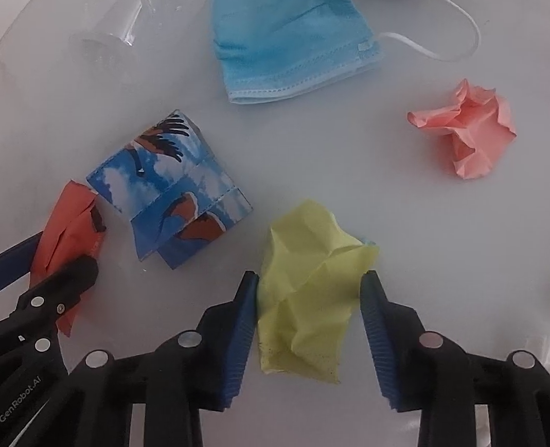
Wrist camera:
### Is pixel (309,365) further away from the camera than pixel (103,220)? (Y/N)
N

### How far back from the lens is pixel (519,257)? In centimeters, please.
approx. 11.9 cm

### Looking from the camera, how much further away is pixel (114,126) than pixel (463,387)? In centimeters, please.
approx. 12.0 cm

### Work out how far pixel (103,220) is from pixel (114,126). In centimeters, please.
approx. 5.9 cm

### need distance pixel (90,118) to pixel (463,387)
In centimeters, please.
approx. 23.7 cm

### From where this photo was taken, how far away is pixel (181,31)? In centimeters, please.
approx. 18.1 cm

